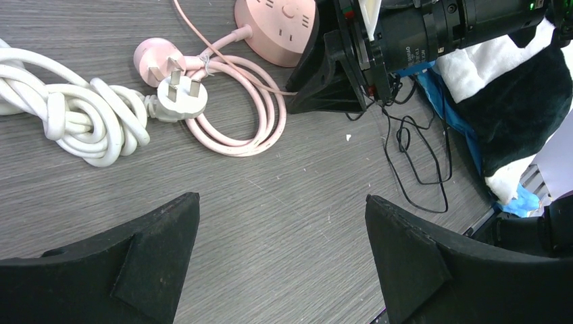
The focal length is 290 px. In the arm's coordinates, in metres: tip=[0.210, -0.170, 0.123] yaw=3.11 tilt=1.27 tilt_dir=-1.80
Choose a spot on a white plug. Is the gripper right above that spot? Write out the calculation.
White plug: pixel (182, 92)
Going straight down, the gripper lands at: (210, 225)
Offset right in the picture ≈ -0.044 m
Offset up in the picture ≈ 0.085 m
Picture right, in the arm's axes = (cos(yaw), sin(yaw)) = (cos(3.11), sin(3.11)) = (-1.000, 0.032)
Picture up, in the arm's axes = (-sin(yaw), cos(yaw)) = (-0.032, -1.000)
Move = offset right × picture right + offset up × picture up = -0.044 × (-1.000, 0.032) + 0.085 × (-0.032, -1.000) = (0.041, -0.086) m
Target = tip + move = (0.210, -0.170) + (0.041, -0.086) = (0.251, -0.256) m
Length of the move = √(0.041² + (-0.086)²) = 0.095 m
Lined up (within 0.02 m)? 0.095 ≥ 0.02, so no
